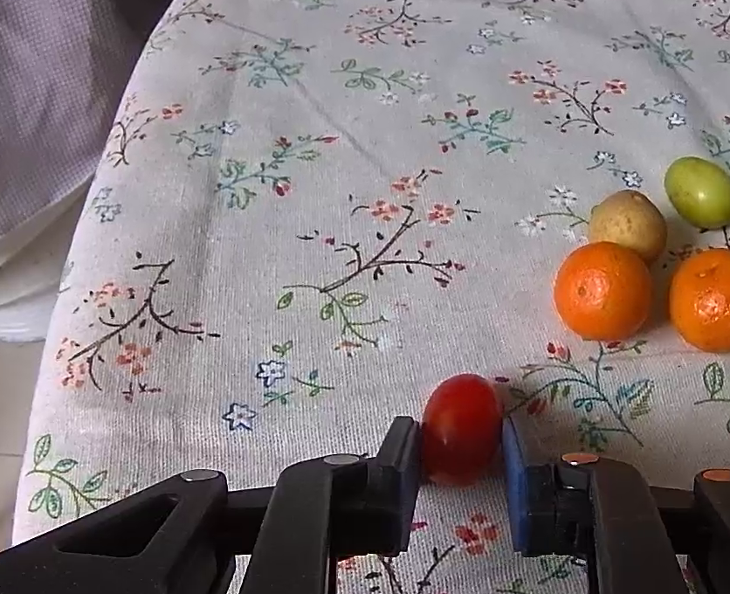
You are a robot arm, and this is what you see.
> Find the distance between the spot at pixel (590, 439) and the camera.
17.0 cm
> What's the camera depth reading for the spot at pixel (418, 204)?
23.3 cm
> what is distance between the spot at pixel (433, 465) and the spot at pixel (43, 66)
44.9 cm
